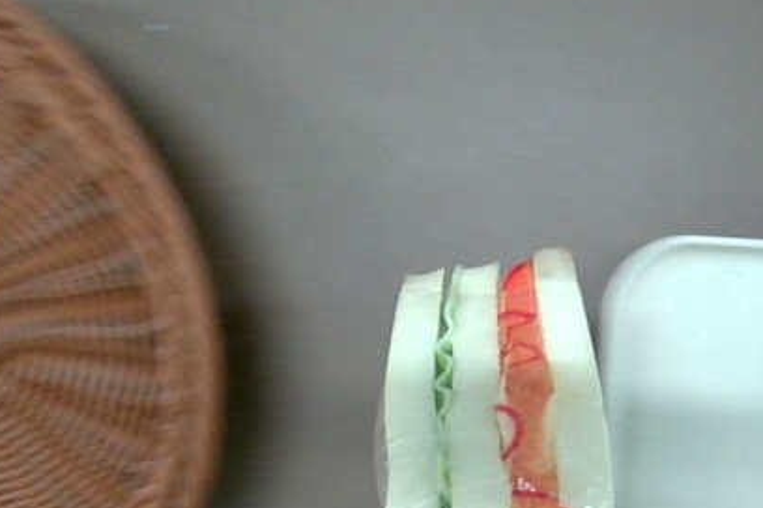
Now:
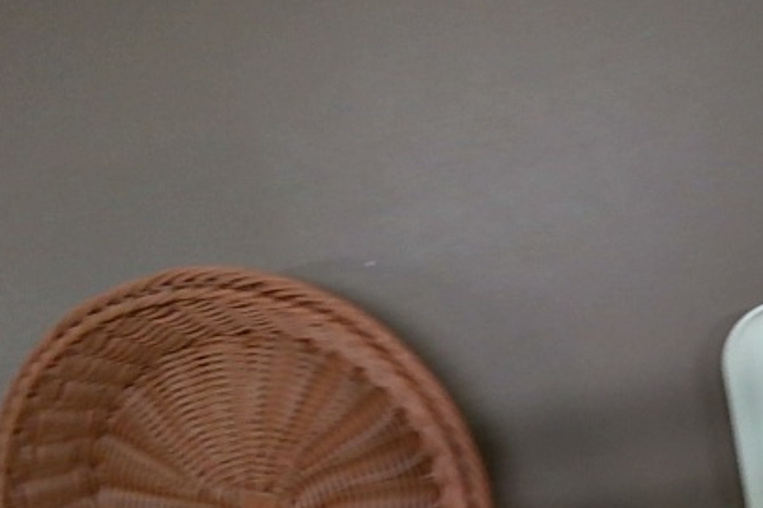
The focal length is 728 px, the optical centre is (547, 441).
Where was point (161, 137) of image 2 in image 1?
out of view
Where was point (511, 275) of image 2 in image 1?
[349, 101]
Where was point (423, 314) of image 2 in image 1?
[215, 123]
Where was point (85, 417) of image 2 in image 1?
out of view
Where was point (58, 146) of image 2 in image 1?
out of view
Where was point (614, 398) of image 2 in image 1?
hidden
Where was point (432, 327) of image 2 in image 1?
[224, 146]
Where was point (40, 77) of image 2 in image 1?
out of view
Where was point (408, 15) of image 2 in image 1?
out of view
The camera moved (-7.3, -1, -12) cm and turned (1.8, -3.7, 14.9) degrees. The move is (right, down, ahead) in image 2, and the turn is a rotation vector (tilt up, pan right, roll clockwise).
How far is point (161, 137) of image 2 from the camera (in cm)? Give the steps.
In image 1: out of view, so can't triangulate
Estimated depth ≈ 41.8 cm
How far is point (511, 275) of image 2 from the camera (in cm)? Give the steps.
In image 1: (349, 101)
Lens distortion: small
With the camera's turn undone = (349, 101) rotated by (-1.8, 3.7, -14.9) degrees = (326, 188)
Parallax in x = 326 - 511 = -185 px
Pixels from centre = 326 - 547 = -221 px
Depth = (focal length × move right - pixels from centre × move ahead) / parallax = (728 × (-7.3) - (-221) × (-12)) / (-185) = (-5314.4 - 2652) / (-185) = -7966.4 / (-185) = 43.1 cm
